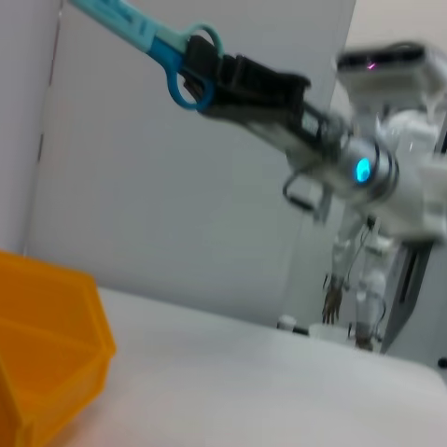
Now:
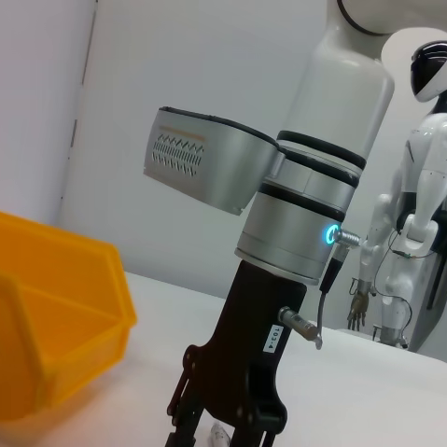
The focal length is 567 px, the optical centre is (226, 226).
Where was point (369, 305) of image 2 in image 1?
[342, 299]
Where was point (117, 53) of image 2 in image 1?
[83, 64]
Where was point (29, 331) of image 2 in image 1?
[5, 378]
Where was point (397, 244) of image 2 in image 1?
[369, 240]
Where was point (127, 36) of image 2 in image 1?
[93, 47]
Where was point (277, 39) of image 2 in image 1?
[247, 48]
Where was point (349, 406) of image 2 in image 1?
[334, 423]
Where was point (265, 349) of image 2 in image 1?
moved
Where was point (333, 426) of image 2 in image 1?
out of view
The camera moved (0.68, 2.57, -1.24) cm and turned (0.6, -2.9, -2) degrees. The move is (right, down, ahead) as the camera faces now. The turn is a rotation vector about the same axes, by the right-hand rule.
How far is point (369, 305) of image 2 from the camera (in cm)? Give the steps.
In image 1: (342, 299)
Lens distortion: small
Without the rotation = (342, 299) rotated by (-0.6, 2.9, 2) degrees = (370, 310)
Disparity in y = 310 - 305 = 5 px, too small to triangulate
Estimated depth ≈ 242.1 cm
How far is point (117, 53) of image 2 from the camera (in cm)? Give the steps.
In image 1: (83, 64)
Lens distortion: small
Without the rotation = (83, 64) rotated by (-0.6, 2.9, 2) degrees = (119, 68)
Disparity in y = 68 - 53 = 15 px
Pixels from centre = 68 - 226 = -158 px
Depth = (focal length × move down - pixels from centre × move ahead) / disparity = (567 × 2.57 - (-158) × (-1.24)) / 15 = (1457.19 - 195.92) / 15 = 1261.27 / 15 = 84.1 cm
